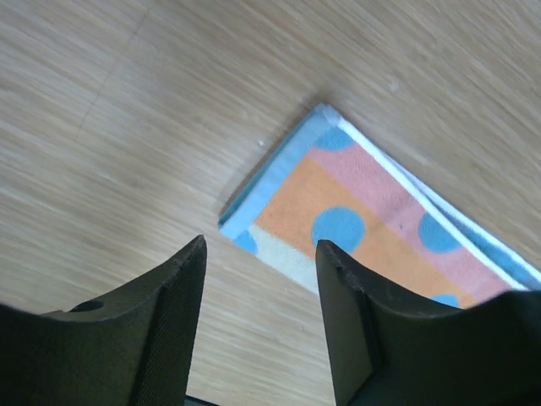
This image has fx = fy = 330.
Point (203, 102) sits 8.7 in from the camera.
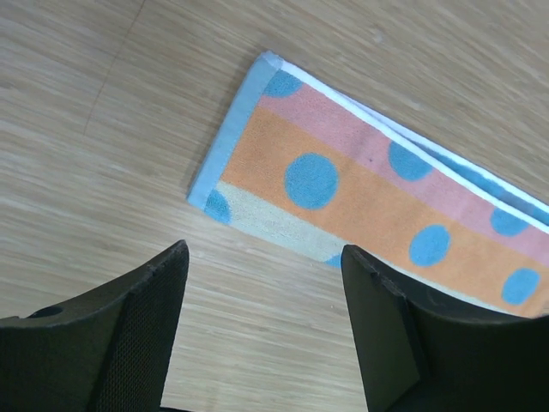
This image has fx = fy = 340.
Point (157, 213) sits 10.3 in from the camera.
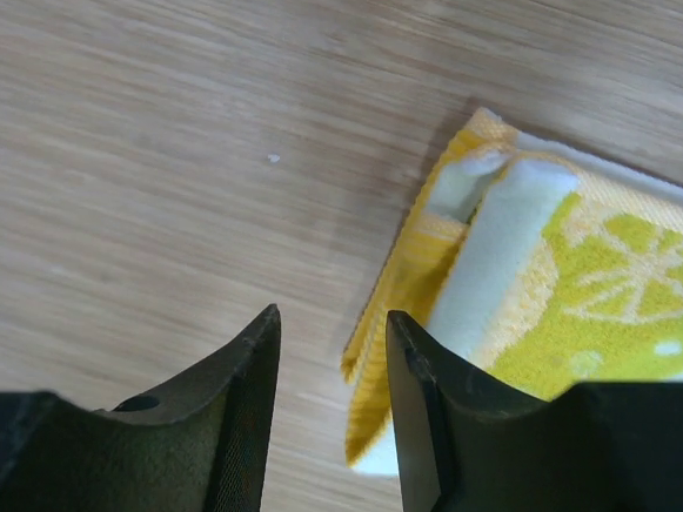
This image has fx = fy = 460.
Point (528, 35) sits 4.9 in from the camera.
